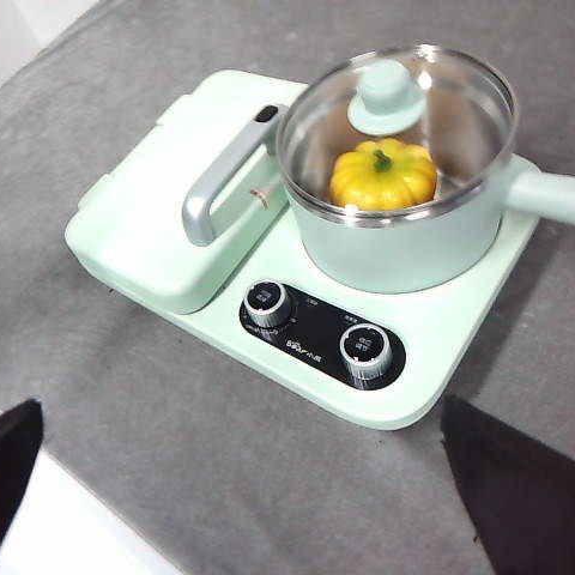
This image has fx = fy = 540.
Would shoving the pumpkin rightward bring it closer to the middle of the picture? no
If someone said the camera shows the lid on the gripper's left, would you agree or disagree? disagree
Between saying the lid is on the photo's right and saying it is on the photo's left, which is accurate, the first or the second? the first
